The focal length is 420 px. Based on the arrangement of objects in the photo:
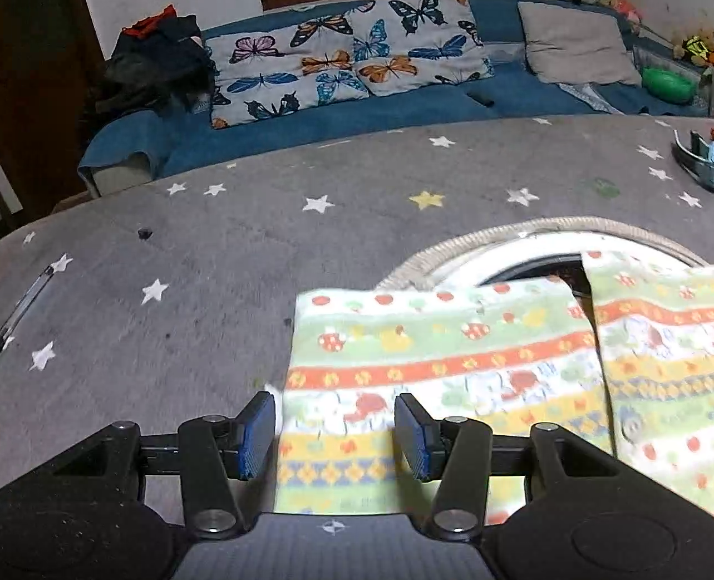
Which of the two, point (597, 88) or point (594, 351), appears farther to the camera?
point (597, 88)

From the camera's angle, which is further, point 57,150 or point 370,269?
point 57,150

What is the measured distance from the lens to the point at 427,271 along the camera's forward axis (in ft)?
0.816

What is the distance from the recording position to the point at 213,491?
0.067 metres

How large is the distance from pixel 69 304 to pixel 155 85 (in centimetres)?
113.4

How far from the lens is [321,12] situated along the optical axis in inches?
56.56

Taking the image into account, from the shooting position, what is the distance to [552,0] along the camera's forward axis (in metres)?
1.546

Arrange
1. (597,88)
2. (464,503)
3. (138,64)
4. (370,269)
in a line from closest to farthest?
(464,503)
(370,269)
(138,64)
(597,88)

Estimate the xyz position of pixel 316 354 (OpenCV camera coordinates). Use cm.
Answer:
(-2.0, 3.2, 20.4)

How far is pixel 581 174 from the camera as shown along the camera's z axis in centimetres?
31.7

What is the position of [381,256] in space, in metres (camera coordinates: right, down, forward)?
(0.016, -0.021, 0.263)

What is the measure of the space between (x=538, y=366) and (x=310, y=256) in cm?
15.8

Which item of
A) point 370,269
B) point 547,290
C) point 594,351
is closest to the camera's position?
point 594,351

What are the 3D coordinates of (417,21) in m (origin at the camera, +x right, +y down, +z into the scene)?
(0.261, -1.108, 1.444)

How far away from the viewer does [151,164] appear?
105.9 cm

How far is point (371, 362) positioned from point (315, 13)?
1716 mm

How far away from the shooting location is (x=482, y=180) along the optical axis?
0.320 m

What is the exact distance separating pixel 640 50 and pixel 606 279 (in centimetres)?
223.7

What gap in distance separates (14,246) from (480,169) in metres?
0.512

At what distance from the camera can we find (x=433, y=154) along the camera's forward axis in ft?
1.183

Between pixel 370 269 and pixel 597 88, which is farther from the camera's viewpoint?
pixel 597 88

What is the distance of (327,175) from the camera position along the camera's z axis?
352mm

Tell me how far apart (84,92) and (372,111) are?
1.456 meters
